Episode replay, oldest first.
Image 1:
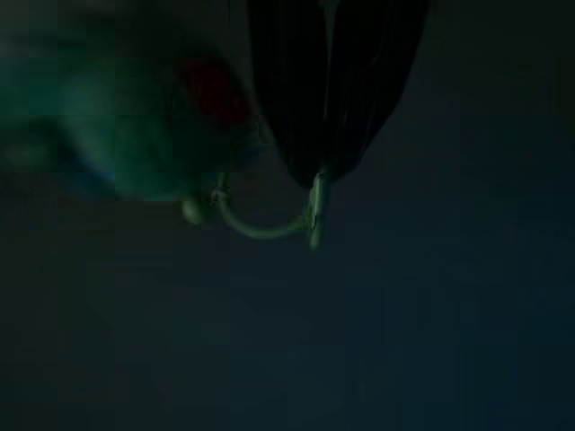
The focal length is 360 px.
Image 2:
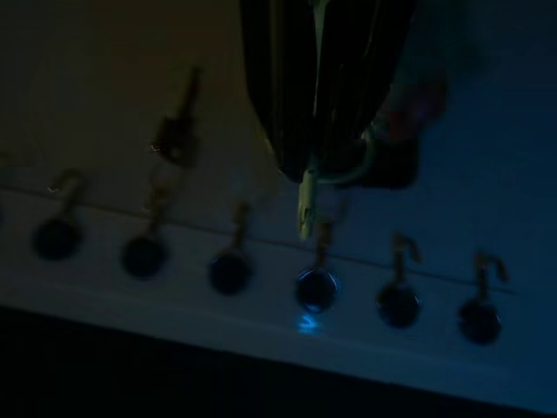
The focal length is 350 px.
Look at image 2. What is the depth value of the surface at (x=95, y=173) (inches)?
6.7

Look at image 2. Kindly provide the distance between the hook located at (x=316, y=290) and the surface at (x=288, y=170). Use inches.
3.7

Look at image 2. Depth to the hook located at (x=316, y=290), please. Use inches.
6.8

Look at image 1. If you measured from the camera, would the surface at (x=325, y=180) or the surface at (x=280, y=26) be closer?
surface at (x=280, y=26)

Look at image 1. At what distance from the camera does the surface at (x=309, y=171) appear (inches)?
3.6

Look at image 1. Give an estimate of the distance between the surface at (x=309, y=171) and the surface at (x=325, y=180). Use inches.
0.3

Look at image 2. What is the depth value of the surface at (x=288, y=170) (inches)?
3.8

